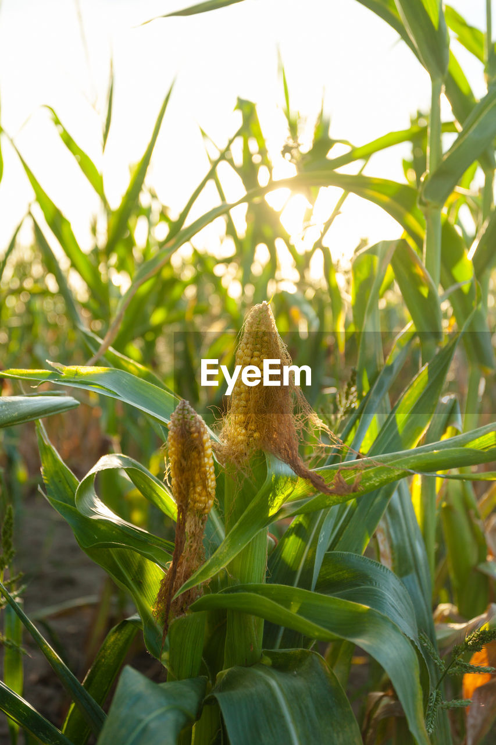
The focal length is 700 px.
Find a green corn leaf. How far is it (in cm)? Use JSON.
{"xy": [356, 185], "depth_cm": 83.9}
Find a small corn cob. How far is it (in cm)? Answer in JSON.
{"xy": [190, 507], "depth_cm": 54.3}
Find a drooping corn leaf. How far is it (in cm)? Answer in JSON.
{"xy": [105, 543], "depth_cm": 60.4}
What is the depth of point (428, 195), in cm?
78.5
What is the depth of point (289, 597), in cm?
56.2
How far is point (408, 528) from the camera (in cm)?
83.2
